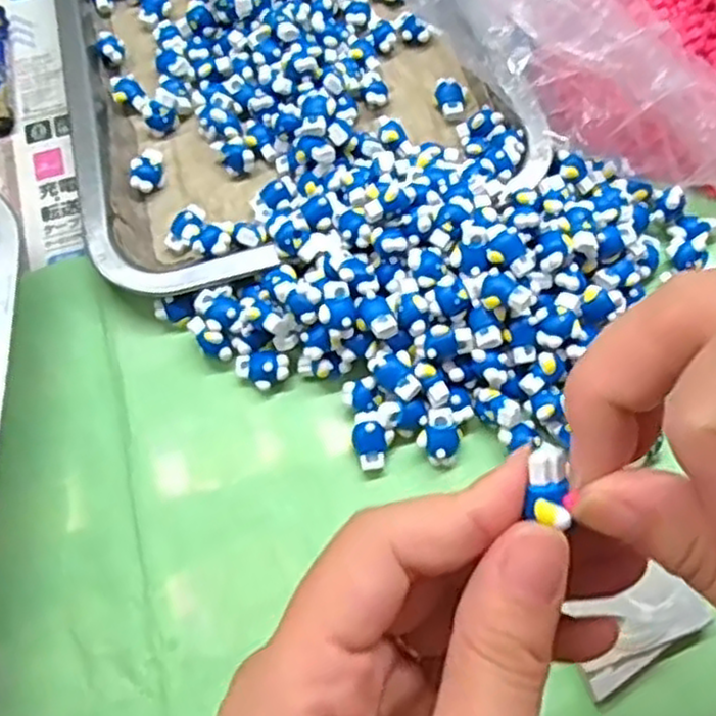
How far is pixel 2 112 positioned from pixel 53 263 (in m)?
0.09

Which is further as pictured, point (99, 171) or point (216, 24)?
point (216, 24)

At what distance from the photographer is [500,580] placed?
162 mm

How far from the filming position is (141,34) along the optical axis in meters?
0.40

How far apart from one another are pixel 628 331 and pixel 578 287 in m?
0.16

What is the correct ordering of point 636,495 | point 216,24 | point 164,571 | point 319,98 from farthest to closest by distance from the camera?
point 216,24, point 319,98, point 164,571, point 636,495

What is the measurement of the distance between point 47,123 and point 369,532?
1.022ft

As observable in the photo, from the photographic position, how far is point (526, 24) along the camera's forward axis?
1.054ft

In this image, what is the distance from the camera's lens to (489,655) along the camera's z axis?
0.16 metres

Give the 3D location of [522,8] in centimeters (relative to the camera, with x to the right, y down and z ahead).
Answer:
(7.2, -15.3, 32.0)

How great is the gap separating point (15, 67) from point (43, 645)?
28.3cm

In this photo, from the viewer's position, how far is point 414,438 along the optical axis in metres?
0.30

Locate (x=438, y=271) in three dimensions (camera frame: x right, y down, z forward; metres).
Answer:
(0.032, -0.035, 0.300)

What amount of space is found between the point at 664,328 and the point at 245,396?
0.20 m

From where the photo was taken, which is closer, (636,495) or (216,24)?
(636,495)

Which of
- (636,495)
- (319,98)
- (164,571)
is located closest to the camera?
(636,495)

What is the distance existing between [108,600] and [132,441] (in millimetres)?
59

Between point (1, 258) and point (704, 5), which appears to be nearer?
point (1, 258)

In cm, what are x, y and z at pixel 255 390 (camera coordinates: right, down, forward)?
(-4.2, 1.3, 32.0)

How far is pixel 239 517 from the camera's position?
11.88 inches

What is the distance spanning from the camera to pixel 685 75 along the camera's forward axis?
0.31 metres

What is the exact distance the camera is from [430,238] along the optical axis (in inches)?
12.06

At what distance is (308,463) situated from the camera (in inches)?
12.18
